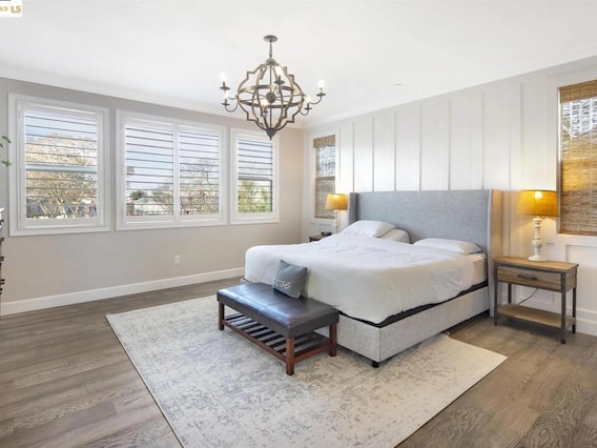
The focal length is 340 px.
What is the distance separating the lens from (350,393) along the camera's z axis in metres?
2.25

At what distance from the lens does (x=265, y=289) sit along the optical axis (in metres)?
3.17

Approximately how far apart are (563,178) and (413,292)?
6.89 ft

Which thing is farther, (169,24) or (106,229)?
(106,229)

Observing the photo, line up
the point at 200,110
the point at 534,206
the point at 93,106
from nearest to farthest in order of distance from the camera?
the point at 534,206 < the point at 93,106 < the point at 200,110

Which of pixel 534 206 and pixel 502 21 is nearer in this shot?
pixel 502 21

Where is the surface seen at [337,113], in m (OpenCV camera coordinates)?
(0.63, -1.78, 5.51)

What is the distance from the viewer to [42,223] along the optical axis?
13.1 ft

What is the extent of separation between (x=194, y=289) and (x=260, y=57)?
123 inches

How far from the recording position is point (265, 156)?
5.98m

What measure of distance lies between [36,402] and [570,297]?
4.58m

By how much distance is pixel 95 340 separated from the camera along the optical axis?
3129 mm

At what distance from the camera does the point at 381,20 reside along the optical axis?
271 cm

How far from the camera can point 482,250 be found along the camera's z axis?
383cm

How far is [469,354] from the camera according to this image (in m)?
2.84

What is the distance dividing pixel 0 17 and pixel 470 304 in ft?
15.7

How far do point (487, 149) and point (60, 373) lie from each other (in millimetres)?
4630

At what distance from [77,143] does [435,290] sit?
14.4 ft

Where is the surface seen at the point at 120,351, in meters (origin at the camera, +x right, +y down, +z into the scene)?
(-1.51, 1.08, 2.90)

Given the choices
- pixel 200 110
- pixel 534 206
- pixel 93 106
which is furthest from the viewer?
pixel 200 110

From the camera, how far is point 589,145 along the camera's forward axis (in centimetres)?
331

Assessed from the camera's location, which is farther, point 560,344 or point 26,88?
point 26,88

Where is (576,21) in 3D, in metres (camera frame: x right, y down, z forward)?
(2.17, -1.58, 2.71)
